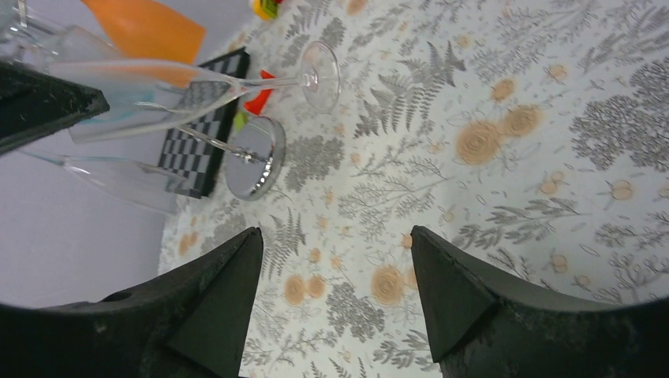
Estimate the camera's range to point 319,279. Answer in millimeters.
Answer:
Around 428 millimetres.
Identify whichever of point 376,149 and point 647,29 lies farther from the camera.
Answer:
Point 376,149.
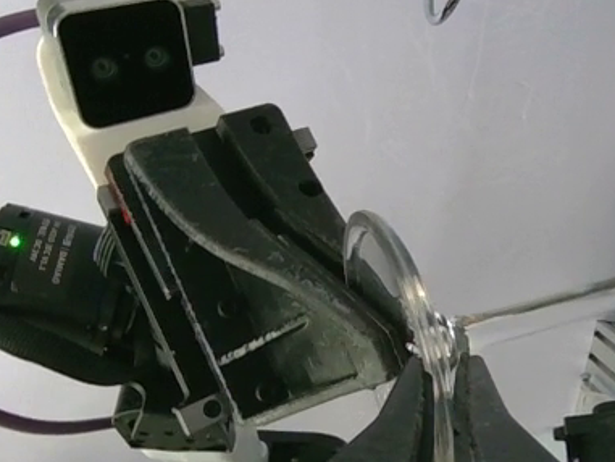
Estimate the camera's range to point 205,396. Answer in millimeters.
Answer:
Around 241 millimetres.
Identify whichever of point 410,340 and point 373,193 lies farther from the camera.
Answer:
Point 373,193.
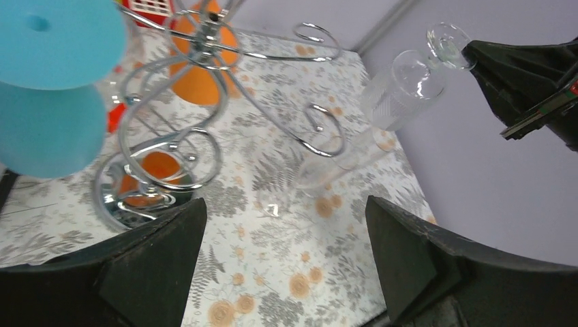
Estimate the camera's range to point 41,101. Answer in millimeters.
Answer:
Around 194 millimetres.
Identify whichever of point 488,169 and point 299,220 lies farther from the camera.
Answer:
Point 488,169.
